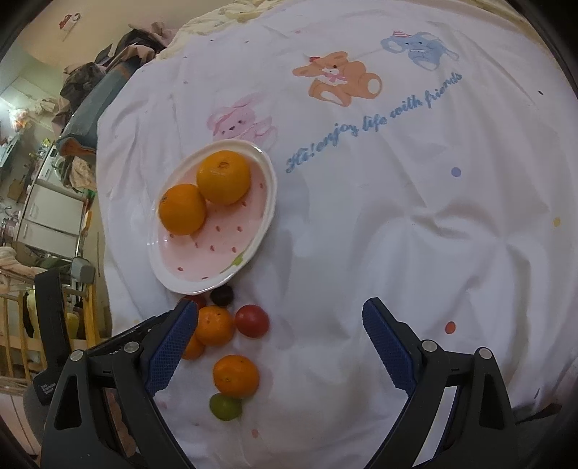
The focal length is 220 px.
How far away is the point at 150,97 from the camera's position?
1.467ft

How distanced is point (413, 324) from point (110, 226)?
0.45m

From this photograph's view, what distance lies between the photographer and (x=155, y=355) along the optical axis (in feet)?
0.22

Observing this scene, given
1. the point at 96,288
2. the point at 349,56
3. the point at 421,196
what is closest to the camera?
the point at 421,196

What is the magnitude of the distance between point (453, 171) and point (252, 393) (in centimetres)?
28.3

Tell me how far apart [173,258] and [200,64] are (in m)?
0.46

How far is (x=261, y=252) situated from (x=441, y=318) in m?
0.18

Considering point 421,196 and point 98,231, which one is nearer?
point 421,196

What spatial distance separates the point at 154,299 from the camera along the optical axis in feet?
0.83

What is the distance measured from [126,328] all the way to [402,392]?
0.34 m

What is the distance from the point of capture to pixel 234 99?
30.9 cm

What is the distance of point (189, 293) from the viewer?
215 millimetres

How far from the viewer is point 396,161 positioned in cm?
18.8

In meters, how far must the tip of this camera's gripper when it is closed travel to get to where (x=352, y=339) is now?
0.07

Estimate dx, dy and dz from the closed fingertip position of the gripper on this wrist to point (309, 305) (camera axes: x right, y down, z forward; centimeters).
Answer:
(2.4, 1.9, 5.4)

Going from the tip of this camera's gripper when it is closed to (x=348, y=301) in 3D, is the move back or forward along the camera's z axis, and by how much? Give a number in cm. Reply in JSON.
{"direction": "forward", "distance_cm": 3.8}

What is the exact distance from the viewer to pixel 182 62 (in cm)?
36.9

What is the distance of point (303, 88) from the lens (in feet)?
0.82

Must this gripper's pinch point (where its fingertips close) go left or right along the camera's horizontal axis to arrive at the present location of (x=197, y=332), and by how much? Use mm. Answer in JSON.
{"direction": "left", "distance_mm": 85}

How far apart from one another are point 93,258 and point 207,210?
1.97 m

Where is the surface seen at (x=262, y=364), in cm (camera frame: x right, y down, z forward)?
(-1.7, 11.7, 18.8)

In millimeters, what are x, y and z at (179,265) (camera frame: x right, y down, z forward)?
(-126, 32, 258)

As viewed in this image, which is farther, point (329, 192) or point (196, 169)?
point (196, 169)

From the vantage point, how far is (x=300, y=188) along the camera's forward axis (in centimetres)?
22.2

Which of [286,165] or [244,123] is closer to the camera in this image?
[286,165]

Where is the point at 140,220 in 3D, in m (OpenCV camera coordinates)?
(-0.225, -0.032, 0.308)

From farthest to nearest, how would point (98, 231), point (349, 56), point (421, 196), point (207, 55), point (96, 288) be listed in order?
point (98, 231), point (96, 288), point (207, 55), point (349, 56), point (421, 196)
